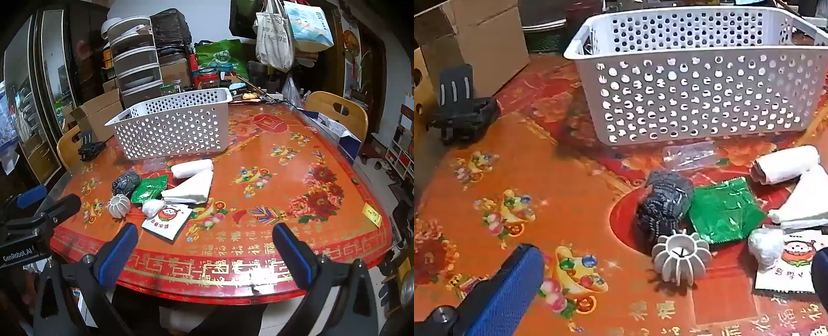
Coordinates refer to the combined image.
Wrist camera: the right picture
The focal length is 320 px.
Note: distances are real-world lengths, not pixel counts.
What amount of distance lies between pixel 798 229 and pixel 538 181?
27.9 centimetres

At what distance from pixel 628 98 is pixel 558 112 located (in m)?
0.190

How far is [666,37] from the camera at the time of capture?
18.55 inches

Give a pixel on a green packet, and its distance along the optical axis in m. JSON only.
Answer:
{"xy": [724, 209], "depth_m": 0.268}

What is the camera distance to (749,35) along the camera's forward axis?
450 millimetres

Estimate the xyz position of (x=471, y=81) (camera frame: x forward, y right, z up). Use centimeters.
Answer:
(43.1, -23.3, 12.7)

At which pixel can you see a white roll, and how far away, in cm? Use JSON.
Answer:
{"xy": [785, 165], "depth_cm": 28.1}

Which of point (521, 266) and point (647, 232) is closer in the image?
point (521, 266)

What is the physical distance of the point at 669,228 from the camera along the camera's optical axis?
244mm

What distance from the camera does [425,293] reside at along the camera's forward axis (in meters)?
0.252

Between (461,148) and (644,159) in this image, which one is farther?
(461,148)

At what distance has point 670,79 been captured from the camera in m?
0.301

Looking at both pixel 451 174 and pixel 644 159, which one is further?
pixel 451 174

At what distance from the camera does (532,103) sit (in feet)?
1.687

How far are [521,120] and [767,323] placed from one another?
16.86 inches

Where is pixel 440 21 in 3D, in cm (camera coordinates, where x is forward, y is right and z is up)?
(41.6, -30.9, 23.0)

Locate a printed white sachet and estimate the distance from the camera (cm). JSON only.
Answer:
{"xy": [787, 267], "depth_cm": 21.4}

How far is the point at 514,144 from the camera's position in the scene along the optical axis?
0.424 meters

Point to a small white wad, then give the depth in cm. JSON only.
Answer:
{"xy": [765, 245], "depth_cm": 21.4}

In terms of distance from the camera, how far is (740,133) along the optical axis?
0.352 meters

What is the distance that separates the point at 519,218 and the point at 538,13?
1.838ft

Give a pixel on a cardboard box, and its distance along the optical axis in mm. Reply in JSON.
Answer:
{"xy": [475, 42], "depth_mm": 487}

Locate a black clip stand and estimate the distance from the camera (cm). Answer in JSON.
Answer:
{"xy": [462, 114], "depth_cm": 42.9}
